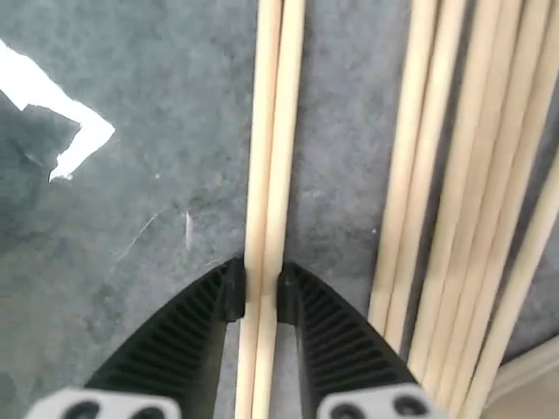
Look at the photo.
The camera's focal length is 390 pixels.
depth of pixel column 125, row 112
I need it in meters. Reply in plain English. The range from the camera to pixel column 125, row 112 is 0.104 m.
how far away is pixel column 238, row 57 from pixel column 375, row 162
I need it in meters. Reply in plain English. Between pixel column 375, row 162 and pixel column 238, row 57, the distance is 0.047 m.
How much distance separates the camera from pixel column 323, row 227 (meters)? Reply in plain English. The distance from the camera to pixel column 323, row 227 is 0.117 m.
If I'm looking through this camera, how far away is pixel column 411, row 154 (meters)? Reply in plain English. The z-distance from the camera to pixel column 411, row 154 is 0.107 m.
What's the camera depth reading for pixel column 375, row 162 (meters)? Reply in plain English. From the viewpoint of this photo, pixel column 375, row 162 is 0.112 m away.
